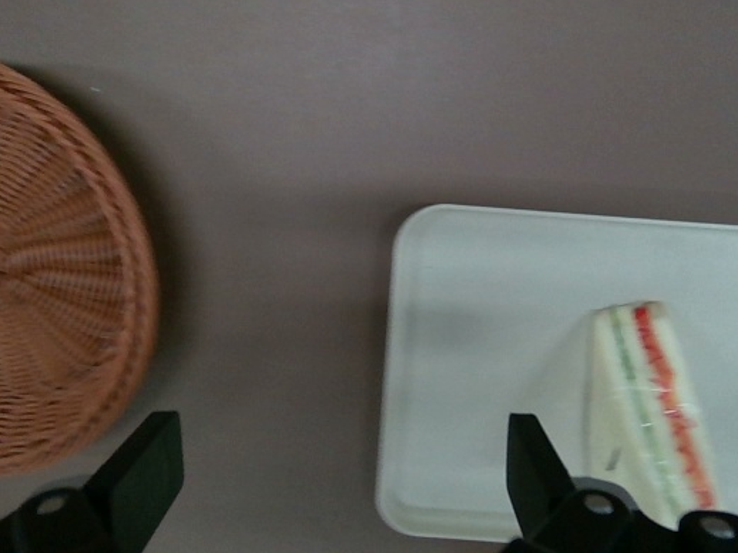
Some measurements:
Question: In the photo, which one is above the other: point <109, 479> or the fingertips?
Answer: the fingertips

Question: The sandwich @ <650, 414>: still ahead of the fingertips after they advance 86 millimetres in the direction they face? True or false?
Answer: true

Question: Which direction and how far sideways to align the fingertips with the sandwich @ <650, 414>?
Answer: 17.6 centimetres to the right

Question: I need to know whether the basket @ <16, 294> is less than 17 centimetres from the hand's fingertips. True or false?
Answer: false

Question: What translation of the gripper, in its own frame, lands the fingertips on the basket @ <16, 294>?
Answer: 25.5 centimetres to the left, then 2.3 centimetres down, then 23.1 centimetres forward

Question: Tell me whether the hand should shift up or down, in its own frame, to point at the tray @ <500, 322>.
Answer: down

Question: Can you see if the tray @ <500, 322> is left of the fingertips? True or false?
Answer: false

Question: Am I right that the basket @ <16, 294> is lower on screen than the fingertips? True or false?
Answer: false

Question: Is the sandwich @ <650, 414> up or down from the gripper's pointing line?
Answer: down

